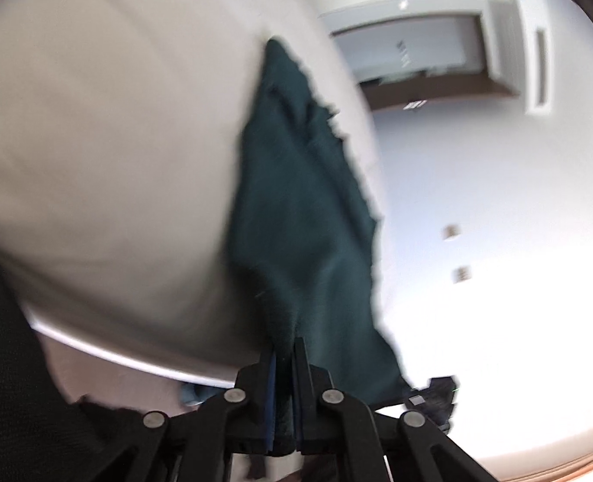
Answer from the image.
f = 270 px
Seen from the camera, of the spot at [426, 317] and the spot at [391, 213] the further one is the spot at [391, 213].
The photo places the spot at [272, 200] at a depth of 0.2 m.
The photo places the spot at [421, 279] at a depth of 1.6 m.
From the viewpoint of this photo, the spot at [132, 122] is 0.1 m away.
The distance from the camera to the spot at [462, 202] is 1.7 m.
